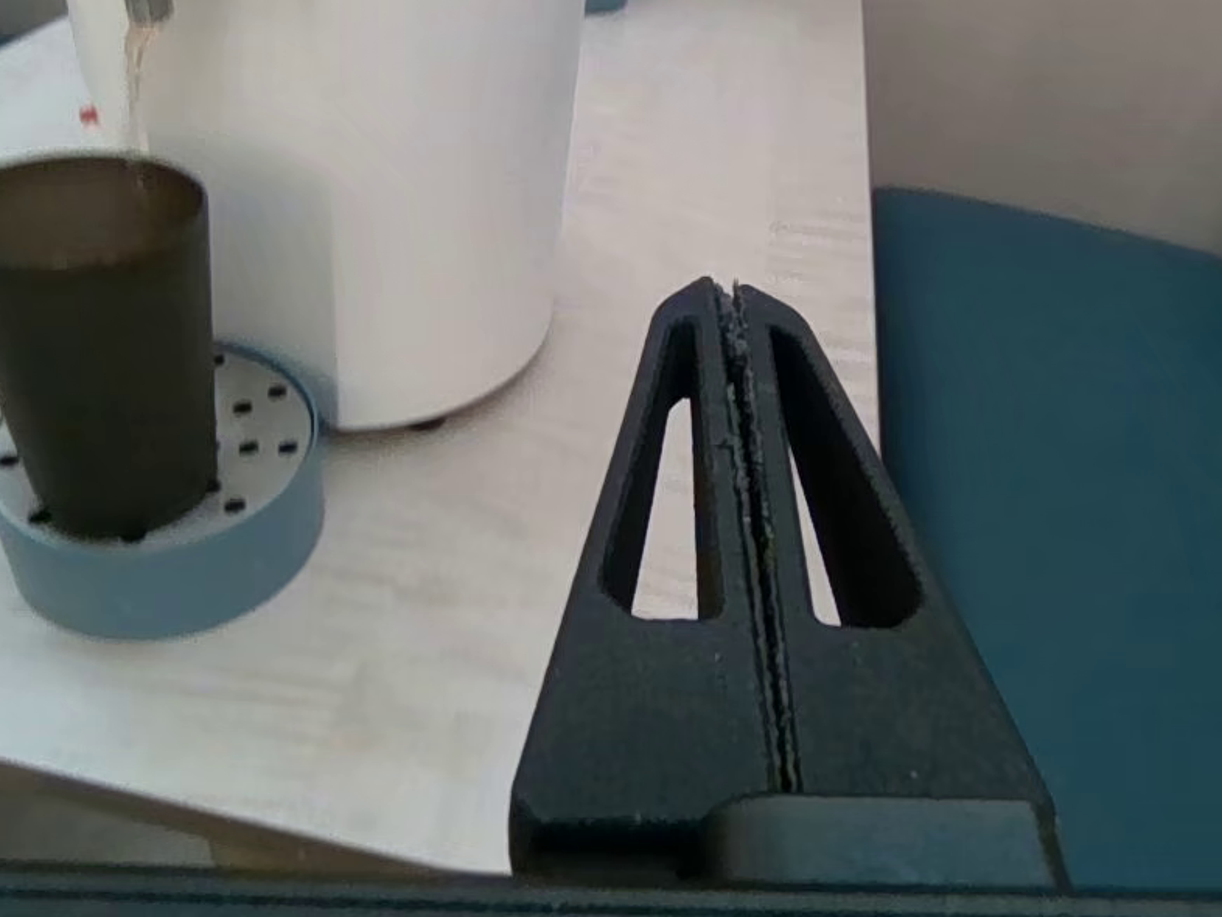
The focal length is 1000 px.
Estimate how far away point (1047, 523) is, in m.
0.905
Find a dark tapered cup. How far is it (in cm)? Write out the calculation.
Position in the image: (64, 230)
Edge pixels: (46, 158), (182, 513)
Apparent span = √((182 - 46)² + (513 - 158)²) = 380 px
Actual span ≈ 13.0 cm
Depth = focal length × actual span / apparent span = 1000 × 13.0 / 380 = 34.2 cm
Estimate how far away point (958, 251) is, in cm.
126.5
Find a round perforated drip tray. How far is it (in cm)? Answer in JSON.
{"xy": [174, 580], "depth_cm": 35.8}
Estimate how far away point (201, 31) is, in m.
0.347
